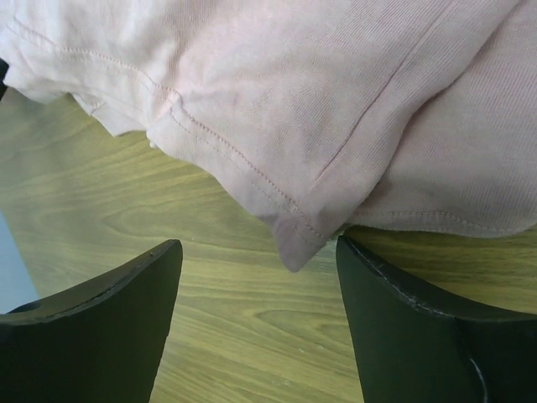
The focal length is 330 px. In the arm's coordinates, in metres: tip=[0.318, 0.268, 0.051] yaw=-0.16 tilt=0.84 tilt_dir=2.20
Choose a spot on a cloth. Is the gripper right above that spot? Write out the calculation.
Cloth: at (381, 113)
Going straight down, the gripper lands at: (289, 229)
Error right in the image ≈ 0.048 m
Error up in the image ≈ 0.058 m
Image right, in the arm's axes = (cos(yaw), sin(yaw)) = (cos(-0.16), sin(-0.16)) = (0.987, -0.159)
Image up, in the arm's axes = (-sin(yaw), cos(yaw)) = (0.159, 0.987)
Move = error right × image right + error up × image up = 0.048 × (0.987, -0.159) + 0.058 × (0.159, 0.987) = (0.057, 0.050) m
New position = tip + move = (0.318, 0.268) + (0.057, 0.050) = (0.375, 0.318) m
Length of the move = √(0.057² + 0.050²) = 0.076 m
Lined up (within 0.02 m)? 0.076 ≥ 0.02, so no
